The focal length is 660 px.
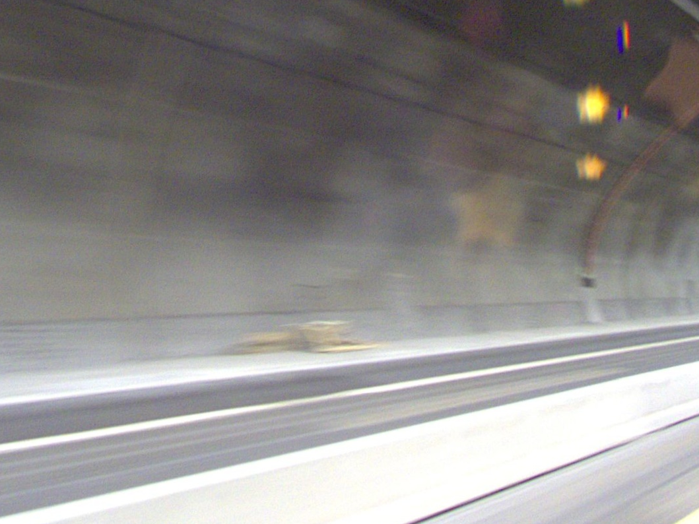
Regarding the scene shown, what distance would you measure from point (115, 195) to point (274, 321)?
3.98 m

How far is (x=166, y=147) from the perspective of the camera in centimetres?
1068

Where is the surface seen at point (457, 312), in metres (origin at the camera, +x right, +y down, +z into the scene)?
(2.71, 1.26, 17.21)

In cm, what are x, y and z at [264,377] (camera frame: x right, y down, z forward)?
(-127, 166, 963)

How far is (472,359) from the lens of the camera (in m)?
12.5

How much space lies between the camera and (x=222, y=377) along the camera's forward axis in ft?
31.8

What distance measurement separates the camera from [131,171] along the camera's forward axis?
34.1 ft

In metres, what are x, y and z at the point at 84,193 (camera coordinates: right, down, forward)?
(-4.16, -1.03, 9.90)

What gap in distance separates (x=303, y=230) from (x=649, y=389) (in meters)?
7.90

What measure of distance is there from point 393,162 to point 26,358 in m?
8.66

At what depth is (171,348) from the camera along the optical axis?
10.8 meters

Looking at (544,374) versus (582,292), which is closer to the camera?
(544,374)

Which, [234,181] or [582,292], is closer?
[234,181]

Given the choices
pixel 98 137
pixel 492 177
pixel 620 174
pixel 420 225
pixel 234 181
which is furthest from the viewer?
pixel 620 174

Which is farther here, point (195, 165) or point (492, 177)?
point (492, 177)

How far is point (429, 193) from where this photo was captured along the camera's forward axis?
52.4ft

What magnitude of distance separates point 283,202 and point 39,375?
5.79 metres

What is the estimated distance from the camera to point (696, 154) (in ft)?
80.1

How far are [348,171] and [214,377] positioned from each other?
5809 millimetres

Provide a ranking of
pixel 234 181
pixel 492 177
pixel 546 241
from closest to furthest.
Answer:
pixel 234 181 < pixel 492 177 < pixel 546 241

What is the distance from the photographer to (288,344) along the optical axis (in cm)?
1220

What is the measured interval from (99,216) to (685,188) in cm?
2292

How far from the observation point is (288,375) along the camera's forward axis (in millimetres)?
9935
